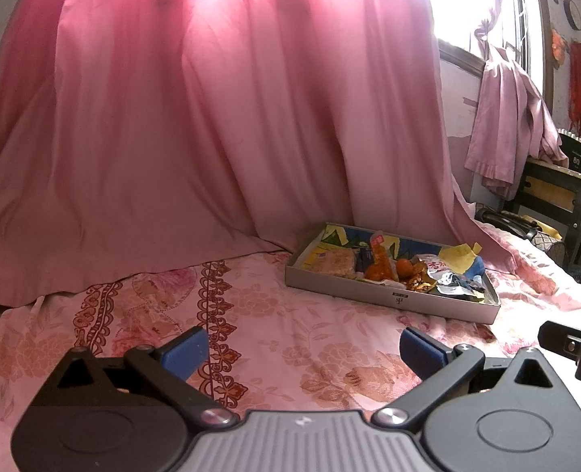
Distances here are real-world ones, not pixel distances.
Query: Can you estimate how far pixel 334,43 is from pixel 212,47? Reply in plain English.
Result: Pixel 212,47 and pixel 334,43 sit about 237 mm from each other.
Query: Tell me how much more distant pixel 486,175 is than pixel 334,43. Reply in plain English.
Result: Behind pixel 334,43, at a greater camera distance, sits pixel 486,175, by 335 mm.
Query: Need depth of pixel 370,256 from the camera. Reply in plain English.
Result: The range from the camera to pixel 370,256 is 595 mm.
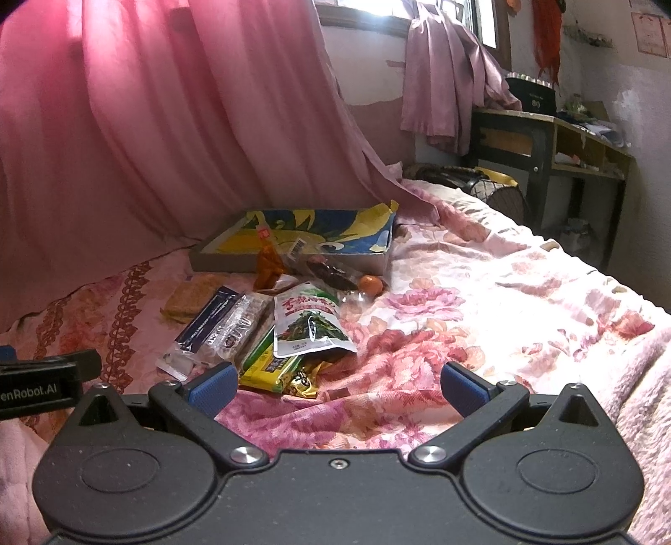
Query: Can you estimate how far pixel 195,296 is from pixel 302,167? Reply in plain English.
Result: Pixel 302,167 and pixel 195,296 sit about 413 mm from each other.
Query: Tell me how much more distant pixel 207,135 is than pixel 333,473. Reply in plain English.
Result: Behind pixel 333,473, at a greater camera distance, sits pixel 207,135, by 573 mm.
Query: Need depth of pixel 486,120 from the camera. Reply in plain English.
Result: The range from the camera to pixel 486,120 is 850 mm.
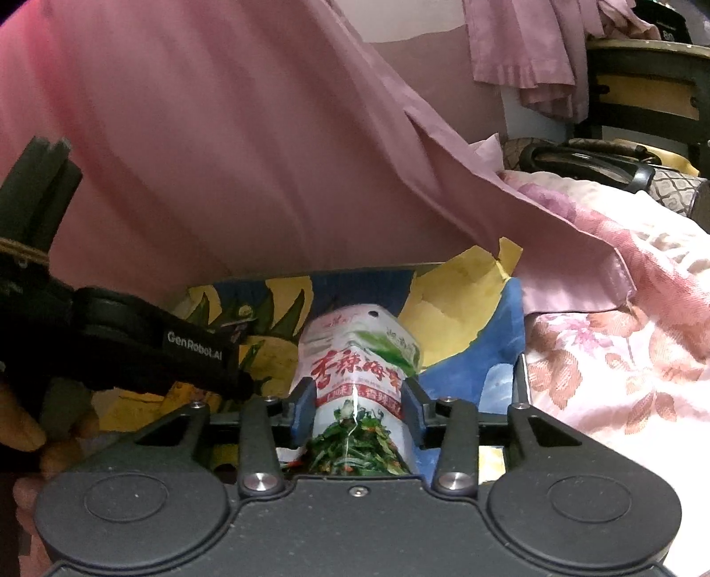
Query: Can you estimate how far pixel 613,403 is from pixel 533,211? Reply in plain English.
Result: Pixel 533,211 and pixel 613,403 sit about 155 mm from each other.
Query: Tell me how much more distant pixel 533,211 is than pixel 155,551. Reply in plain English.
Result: Behind pixel 155,551, at a greater camera distance, sits pixel 533,211, by 195 mm.
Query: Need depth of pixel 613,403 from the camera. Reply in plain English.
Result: The range from the camera to pixel 613,403 is 141 mm.
